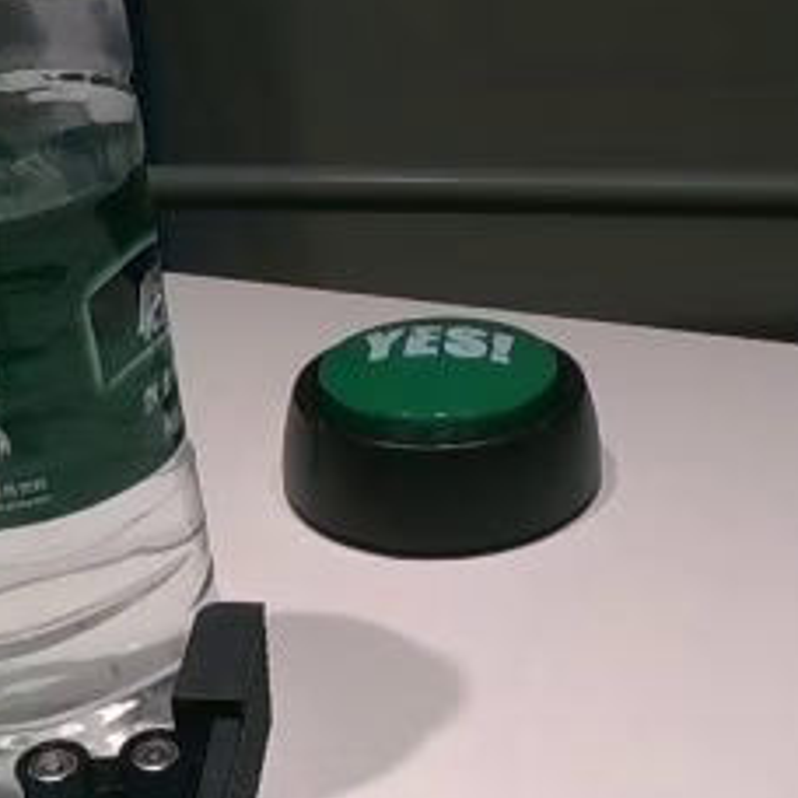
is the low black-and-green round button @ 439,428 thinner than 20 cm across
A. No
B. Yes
B
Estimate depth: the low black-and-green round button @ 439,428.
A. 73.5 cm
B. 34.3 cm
B
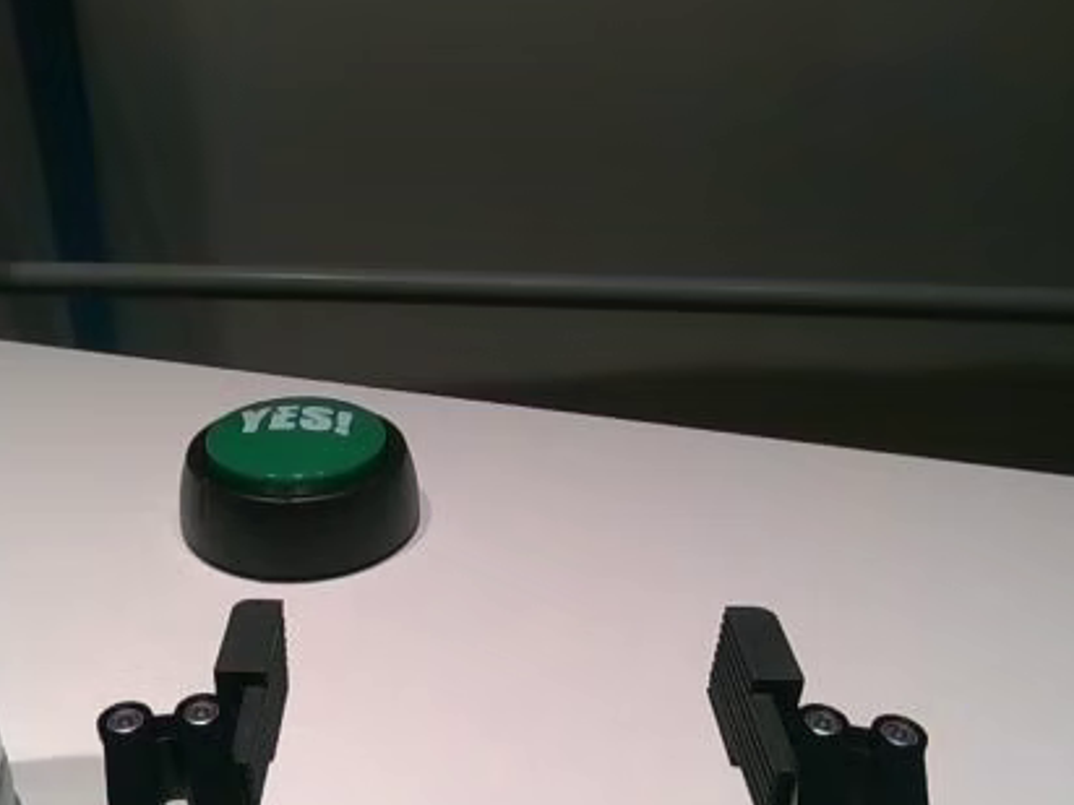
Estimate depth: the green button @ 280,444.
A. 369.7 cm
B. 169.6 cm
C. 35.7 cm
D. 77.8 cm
C
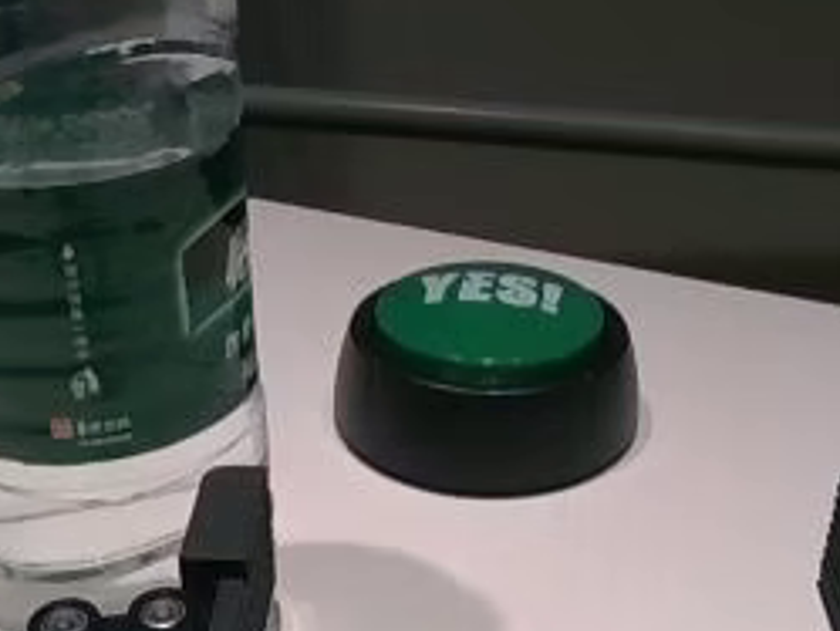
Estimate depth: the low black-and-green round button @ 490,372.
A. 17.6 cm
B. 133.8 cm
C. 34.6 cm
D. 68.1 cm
C
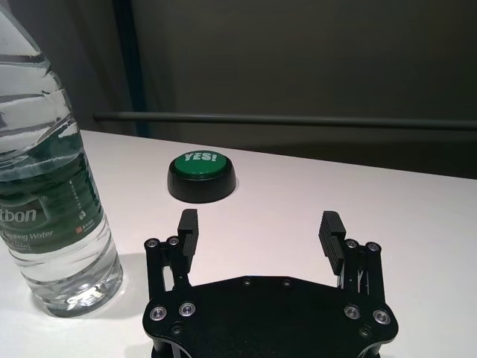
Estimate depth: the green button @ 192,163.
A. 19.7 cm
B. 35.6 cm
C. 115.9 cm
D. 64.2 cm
B
